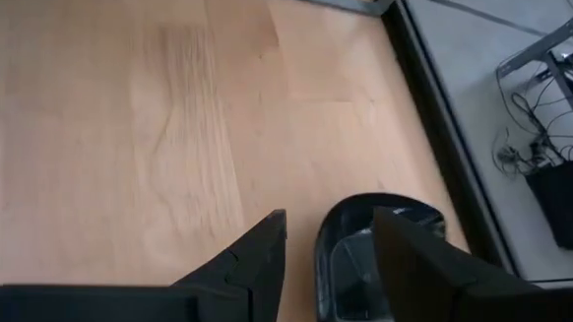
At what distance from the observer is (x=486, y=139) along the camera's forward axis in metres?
1.845

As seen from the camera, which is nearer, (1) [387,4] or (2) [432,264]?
(2) [432,264]

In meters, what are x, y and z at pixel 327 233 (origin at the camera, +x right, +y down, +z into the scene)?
(0.020, 0.036, 0.154)

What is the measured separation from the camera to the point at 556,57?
2142 millimetres

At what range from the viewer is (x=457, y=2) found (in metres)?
2.385

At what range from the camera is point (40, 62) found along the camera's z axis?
0.489 feet

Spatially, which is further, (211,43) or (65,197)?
(211,43)

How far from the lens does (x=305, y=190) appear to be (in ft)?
0.595

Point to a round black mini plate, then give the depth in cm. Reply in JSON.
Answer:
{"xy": [352, 268], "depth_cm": 16.4}

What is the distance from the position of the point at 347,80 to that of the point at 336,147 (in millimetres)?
60

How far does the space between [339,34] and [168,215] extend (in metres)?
0.187

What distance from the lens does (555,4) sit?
336.7 cm

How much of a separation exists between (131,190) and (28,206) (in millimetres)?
37

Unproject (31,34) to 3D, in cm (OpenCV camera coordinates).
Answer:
(-11.9, -5.9, 15.2)

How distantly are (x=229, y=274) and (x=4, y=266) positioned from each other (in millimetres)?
107

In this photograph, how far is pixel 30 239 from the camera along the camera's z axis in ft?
0.400

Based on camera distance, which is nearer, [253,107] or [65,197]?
[65,197]

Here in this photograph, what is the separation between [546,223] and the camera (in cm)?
175.7
